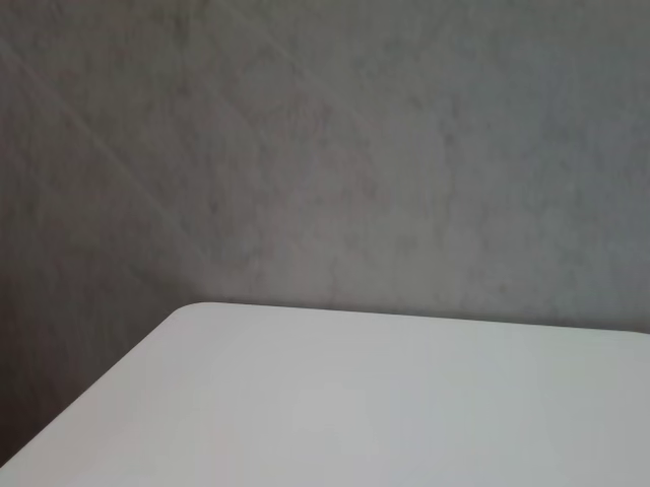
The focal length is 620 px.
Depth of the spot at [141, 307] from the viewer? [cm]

53.8 cm.

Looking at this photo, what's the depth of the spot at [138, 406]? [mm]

378 mm.

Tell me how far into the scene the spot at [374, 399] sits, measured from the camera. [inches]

14.8 in.

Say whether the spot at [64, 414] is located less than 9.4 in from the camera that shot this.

No.

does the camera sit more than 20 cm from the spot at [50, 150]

Yes.

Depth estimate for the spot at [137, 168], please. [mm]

489 mm.

